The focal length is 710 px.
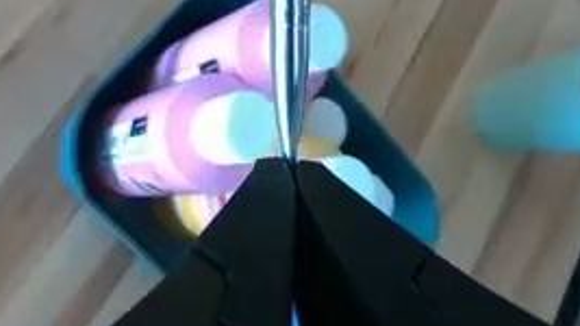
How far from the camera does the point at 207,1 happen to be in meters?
0.362

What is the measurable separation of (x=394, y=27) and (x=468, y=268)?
18.7cm

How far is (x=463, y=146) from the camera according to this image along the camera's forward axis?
0.553 metres

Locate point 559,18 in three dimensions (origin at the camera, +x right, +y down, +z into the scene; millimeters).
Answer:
(233, -127, 625)

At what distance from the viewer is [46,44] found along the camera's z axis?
15.13 inches

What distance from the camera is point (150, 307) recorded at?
2.51 inches

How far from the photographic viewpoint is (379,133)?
406 mm

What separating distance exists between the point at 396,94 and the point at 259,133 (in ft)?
0.893

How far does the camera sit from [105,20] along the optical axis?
1.326 feet

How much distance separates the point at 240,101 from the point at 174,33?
114mm

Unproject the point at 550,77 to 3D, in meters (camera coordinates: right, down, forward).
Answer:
(0.177, -0.060, 0.496)

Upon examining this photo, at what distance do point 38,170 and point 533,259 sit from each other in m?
0.394

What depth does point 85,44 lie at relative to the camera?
0.397m

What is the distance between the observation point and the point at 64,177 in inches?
15.23

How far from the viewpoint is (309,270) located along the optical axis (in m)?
0.087

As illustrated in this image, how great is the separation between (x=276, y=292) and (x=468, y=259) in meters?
0.500

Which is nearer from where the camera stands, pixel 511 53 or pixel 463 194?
pixel 463 194

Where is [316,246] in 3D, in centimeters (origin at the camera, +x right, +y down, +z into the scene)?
(0.3, 0.9, 8.3)

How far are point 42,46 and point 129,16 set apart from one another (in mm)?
57
